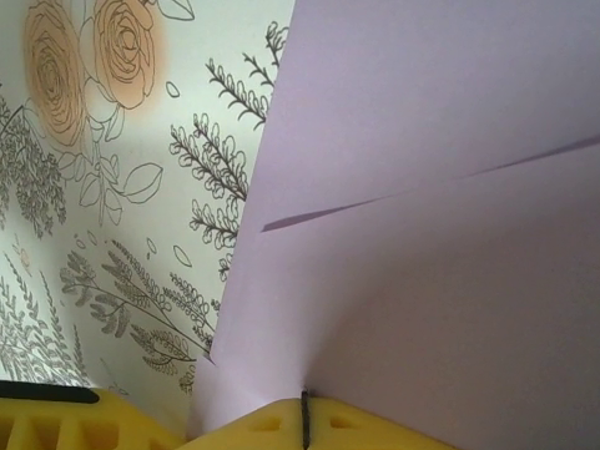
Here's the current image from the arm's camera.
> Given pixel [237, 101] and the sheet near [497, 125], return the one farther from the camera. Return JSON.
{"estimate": "pixel [237, 101]"}
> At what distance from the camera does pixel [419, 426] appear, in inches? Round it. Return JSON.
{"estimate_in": 3}
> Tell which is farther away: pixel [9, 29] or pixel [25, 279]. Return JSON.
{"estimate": "pixel [25, 279]"}
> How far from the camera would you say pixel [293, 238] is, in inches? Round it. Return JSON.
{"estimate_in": 3}
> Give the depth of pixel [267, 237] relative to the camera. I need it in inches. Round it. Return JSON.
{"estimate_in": 3}
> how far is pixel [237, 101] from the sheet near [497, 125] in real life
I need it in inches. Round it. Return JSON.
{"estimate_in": 2}
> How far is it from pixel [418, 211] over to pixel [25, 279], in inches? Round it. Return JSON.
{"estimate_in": 8}
